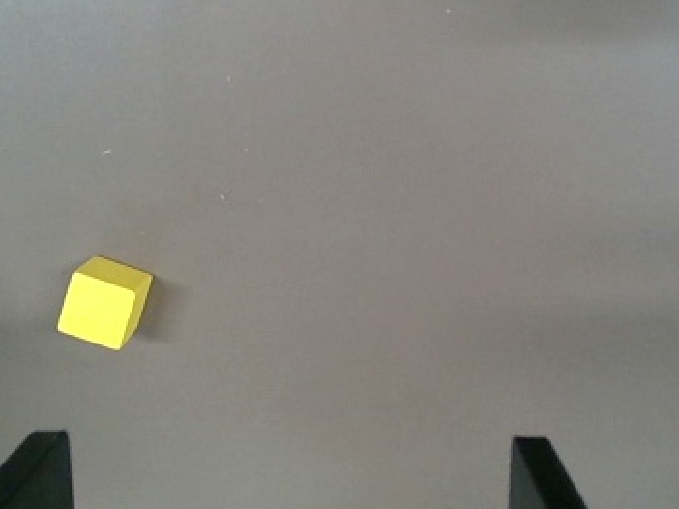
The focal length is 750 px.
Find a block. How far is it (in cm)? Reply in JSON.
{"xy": [107, 291], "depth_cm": 55.3}
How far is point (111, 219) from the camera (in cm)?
59.5
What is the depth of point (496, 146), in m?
0.581
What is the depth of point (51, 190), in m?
0.591
